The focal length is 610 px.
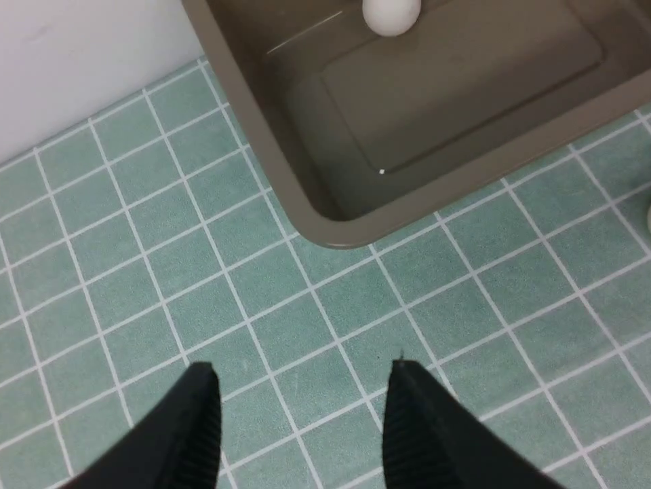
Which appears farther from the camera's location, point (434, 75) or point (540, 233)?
point (434, 75)

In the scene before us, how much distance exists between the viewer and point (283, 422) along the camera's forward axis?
37.5cm

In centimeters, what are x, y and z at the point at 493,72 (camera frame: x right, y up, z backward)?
(11.2, 11.6, -42.2)

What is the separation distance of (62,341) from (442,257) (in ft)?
0.859

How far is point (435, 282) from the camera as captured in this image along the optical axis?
0.390 m

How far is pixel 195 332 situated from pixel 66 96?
199mm

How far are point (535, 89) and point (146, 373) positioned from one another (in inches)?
12.44

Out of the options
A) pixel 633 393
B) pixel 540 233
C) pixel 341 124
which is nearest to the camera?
pixel 633 393

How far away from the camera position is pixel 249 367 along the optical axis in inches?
15.29

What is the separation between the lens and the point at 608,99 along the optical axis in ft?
1.031

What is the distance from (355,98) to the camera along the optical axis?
0.430m

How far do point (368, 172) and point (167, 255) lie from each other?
0.492 ft

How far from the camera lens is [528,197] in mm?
398

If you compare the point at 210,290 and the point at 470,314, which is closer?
the point at 470,314

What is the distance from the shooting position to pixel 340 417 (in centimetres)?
37.2

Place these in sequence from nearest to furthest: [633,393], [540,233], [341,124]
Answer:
1. [633,393]
2. [540,233]
3. [341,124]

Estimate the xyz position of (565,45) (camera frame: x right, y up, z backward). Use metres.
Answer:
(0.159, 0.132, -0.421)

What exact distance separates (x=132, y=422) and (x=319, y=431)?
12.2 centimetres

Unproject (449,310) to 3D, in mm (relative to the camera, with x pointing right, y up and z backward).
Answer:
(76, -41, -383)

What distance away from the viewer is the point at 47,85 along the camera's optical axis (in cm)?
42.4

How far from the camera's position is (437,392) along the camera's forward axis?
0.334 feet

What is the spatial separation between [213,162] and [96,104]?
0.350 ft
